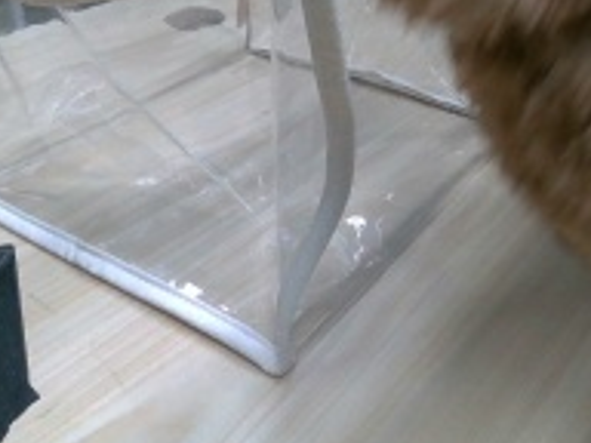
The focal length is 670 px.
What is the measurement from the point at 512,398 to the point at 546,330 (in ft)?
0.135

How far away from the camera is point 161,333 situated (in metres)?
0.263

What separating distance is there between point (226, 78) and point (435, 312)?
0.778 ft

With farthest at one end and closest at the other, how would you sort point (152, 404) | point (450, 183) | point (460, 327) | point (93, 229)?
point (450, 183) > point (93, 229) > point (460, 327) > point (152, 404)

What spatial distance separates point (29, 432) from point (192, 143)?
0.197 m

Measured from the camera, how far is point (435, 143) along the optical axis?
389 millimetres

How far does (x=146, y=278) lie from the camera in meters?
0.285

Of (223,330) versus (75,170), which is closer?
(223,330)

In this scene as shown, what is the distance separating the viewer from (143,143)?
37.6 cm

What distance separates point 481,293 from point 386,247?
0.155 feet

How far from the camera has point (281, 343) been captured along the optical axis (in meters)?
0.248

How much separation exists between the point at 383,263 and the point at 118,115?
0.638 ft

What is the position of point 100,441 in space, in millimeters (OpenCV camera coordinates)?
(-66, 75, 222)

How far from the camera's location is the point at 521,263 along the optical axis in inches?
12.10

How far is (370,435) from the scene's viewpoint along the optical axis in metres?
0.230

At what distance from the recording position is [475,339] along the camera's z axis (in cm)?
26.8

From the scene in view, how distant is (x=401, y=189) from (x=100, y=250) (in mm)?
155

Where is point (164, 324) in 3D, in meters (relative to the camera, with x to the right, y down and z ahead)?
(-0.053, 0.042, 0.267)

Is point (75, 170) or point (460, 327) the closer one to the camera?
point (460, 327)

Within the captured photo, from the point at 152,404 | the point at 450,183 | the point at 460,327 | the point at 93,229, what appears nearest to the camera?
the point at 152,404

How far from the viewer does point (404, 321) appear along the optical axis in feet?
0.901

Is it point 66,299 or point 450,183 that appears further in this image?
point 450,183

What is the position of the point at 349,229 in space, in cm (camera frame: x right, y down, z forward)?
(2.5, 0.4, 32.1)
